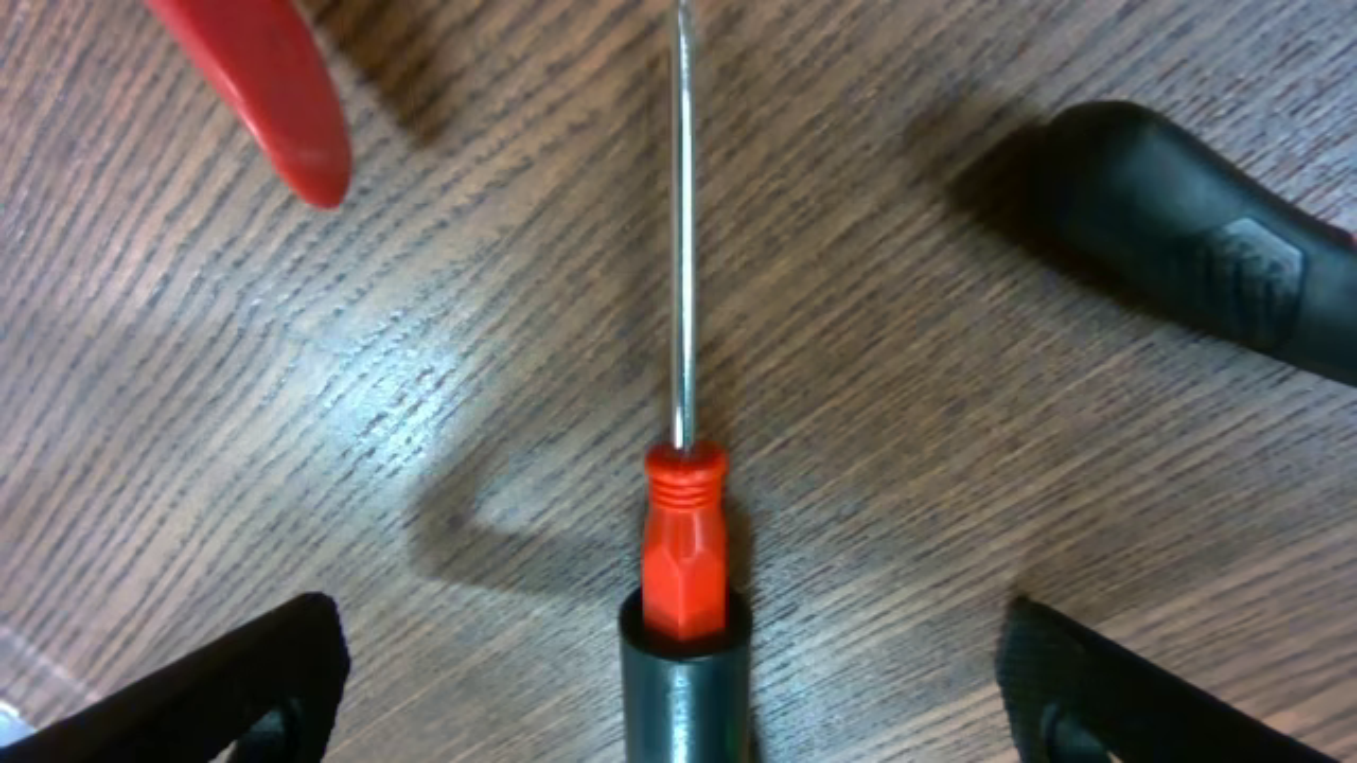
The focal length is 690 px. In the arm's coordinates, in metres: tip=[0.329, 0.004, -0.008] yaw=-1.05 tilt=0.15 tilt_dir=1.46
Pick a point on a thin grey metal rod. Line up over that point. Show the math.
Thin grey metal rod: at (681, 39)
Where the gripper would land: (670, 631)
Gap right in the image ≈ 0.000 m
Gap up in the image ≈ 0.075 m
Image right, in the arm's axes = (cos(yaw), sin(yaw)) = (cos(-1.05), sin(-1.05)) = (0.498, -0.867)
Image up, in the arm's axes = (-sin(yaw), cos(yaw)) = (0.867, 0.498)
Move = gap right × image right + gap up × image up = 0.000 × (0.498, -0.867) + 0.075 × (0.867, 0.498) = (0.065, 0.037) m
Goal = tip + move = (0.329, 0.004) + (0.065, 0.037) = (0.394, 0.041) m
Distance to move = √(0.065² + 0.037²) = 0.075 m
Already lined up (within 0.02 m)? 0.075 ≥ 0.02, so no
